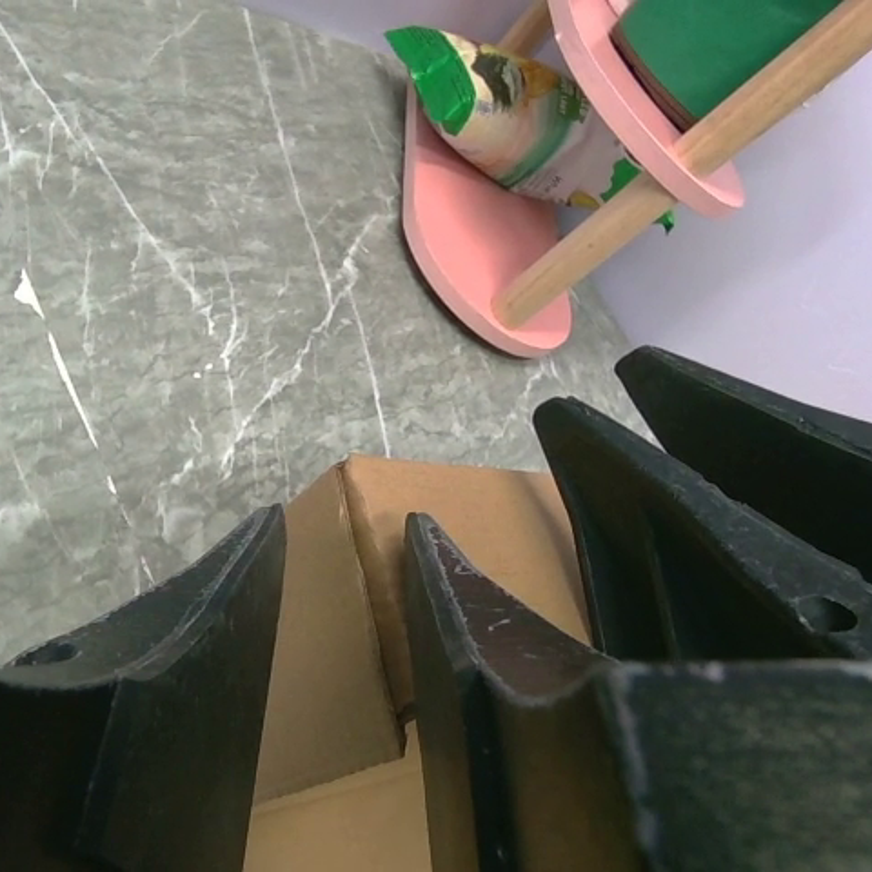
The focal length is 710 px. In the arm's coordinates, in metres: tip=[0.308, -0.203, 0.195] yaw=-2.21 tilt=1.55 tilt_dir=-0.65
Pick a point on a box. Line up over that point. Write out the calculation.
Box: at (338, 745)
Going straight down, the gripper lands at: (331, 533)
Error right in the picture ≈ 0.015 m
Error up in the picture ≈ -0.037 m
Picture right, in the arm's axes = (cos(yaw), sin(yaw)) = (cos(-2.21), sin(-2.21)) = (-0.597, -0.803)
Picture up, in the arm's axes = (-sin(yaw), cos(yaw)) = (0.803, -0.597)
Move = error right × picture right + error up × picture up = 0.015 × (-0.597, -0.803) + (-0.037) × (0.803, -0.597) = (-0.039, 0.010) m
New position = tip + move = (0.308, -0.203) + (-0.039, 0.010) = (0.269, -0.193) m
Length of the move = √((-0.039)² + 0.010²) = 0.040 m
Already lined up (within 0.02 m)? 0.040 ≥ 0.02, so no
